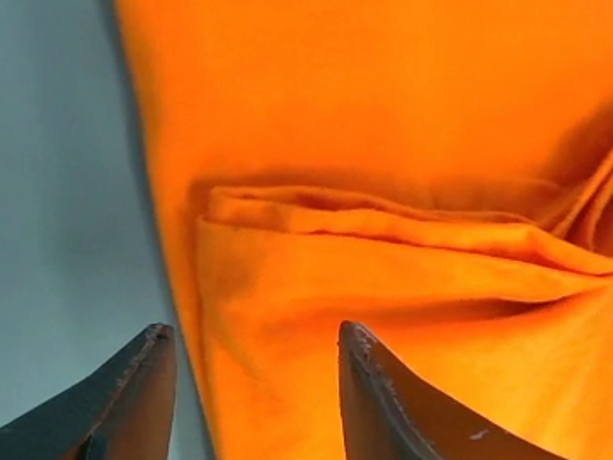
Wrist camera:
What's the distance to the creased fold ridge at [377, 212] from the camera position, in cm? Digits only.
18.2

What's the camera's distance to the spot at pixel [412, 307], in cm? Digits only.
19.6

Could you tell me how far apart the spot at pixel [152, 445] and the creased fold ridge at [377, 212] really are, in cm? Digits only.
9.1

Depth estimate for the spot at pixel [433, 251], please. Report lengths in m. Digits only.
0.189

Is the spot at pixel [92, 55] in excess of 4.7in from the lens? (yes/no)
yes

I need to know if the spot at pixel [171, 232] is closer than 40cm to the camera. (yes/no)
yes

